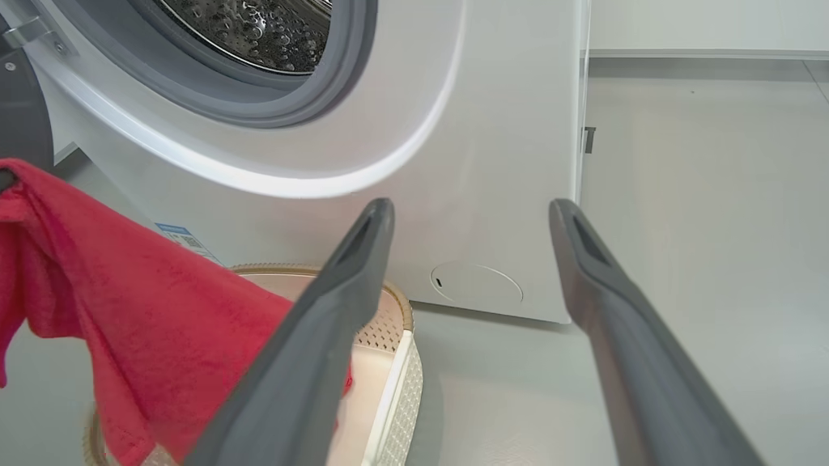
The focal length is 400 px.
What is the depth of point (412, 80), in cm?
30.1
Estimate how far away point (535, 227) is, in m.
0.36
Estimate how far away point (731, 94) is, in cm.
79.4
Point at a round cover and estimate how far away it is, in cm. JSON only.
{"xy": [476, 285], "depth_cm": 45.4}
